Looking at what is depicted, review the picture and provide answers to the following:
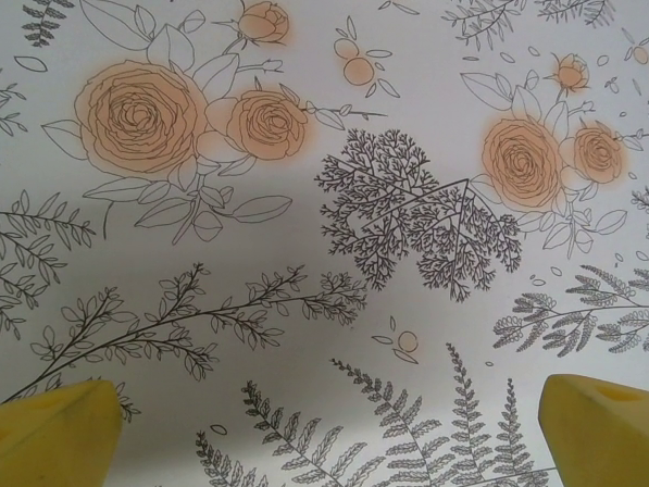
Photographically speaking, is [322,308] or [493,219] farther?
[493,219]

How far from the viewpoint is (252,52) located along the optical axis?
15.1 centimetres

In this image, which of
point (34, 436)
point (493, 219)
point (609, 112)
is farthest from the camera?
point (609, 112)

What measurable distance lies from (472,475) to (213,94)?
0.159 meters

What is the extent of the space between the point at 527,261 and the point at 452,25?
103mm

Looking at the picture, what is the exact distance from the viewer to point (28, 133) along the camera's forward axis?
12.6 centimetres

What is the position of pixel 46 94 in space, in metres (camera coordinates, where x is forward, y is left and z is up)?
(0.129, 0.086, 0.046)

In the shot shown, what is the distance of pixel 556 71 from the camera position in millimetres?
189

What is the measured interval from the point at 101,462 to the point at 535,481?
0.144 metres

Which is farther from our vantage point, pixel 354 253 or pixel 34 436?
pixel 354 253

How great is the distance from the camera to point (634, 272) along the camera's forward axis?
181mm

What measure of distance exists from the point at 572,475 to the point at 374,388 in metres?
0.067

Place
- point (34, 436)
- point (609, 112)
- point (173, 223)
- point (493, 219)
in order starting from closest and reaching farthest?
1. point (34, 436)
2. point (173, 223)
3. point (493, 219)
4. point (609, 112)

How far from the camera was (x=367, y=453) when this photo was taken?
137mm

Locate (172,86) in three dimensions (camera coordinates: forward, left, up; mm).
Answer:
(140, 51, 53)

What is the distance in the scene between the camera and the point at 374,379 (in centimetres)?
14.2

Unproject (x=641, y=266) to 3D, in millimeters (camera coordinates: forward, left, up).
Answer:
(183, -138, -10)

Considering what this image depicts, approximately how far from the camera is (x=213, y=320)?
0.431ft

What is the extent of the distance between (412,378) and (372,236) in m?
0.051

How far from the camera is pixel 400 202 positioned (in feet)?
0.512

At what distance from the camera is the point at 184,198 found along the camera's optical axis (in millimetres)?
135

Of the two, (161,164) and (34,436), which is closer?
(34,436)

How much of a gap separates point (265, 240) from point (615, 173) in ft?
0.525
